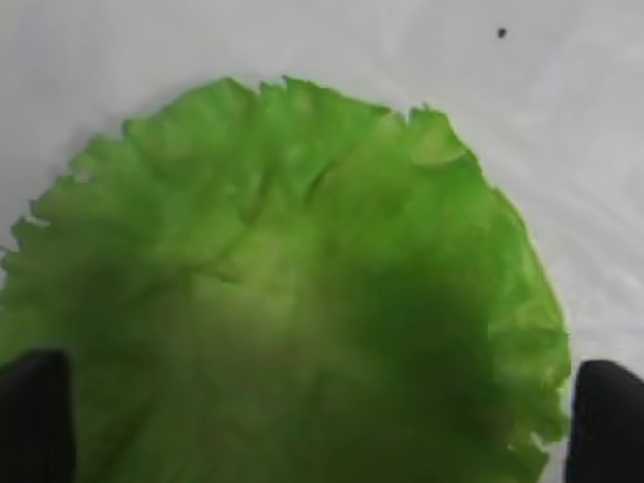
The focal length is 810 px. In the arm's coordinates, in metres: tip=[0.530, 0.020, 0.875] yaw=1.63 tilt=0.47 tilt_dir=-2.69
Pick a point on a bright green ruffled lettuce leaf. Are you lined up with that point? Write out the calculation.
Bright green ruffled lettuce leaf: pixel (278, 372)
Spot straight below the gripper: (367, 366)
Error right in the picture: about -0.018 m
Error up in the picture: about -0.002 m
Picture right, in the arm's axes = (cos(yaw), sin(yaw)) = (cos(1.63), sin(1.63)) = (-0.059, 0.998)
Picture up, in the arm's axes = (-sin(yaw), cos(yaw)) = (-0.998, -0.059)
Move = error right * picture right + error up * picture up = -0.018 * (-0.059, 0.998) + (-0.002) * (-0.998, -0.059) = (0.003, -0.018) m
Target = tip + move = (0.530, 0.020) + (0.003, -0.018) = (0.533, 0.002) m
Distance to move = sqrt(0.003^2 + (-0.018)^2) = 0.018 m
Lined up (within 0.02 m)? 0.018 < 0.02, so yes
